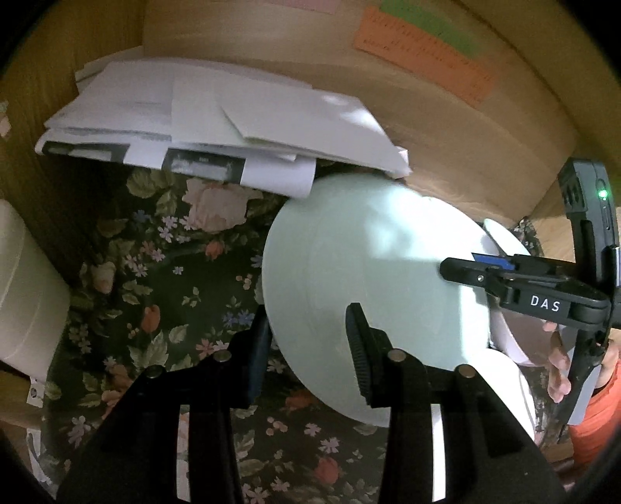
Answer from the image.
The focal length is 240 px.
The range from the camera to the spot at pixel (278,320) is 11 cm.
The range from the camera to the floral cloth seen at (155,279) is 18 cm.
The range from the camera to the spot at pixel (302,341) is 11 cm.
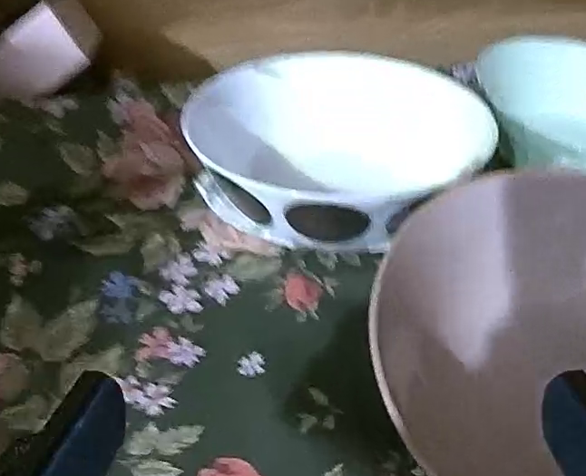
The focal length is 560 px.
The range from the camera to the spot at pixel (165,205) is 27 cm.
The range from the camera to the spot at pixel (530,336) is 21 cm.
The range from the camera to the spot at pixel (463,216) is 20 cm.
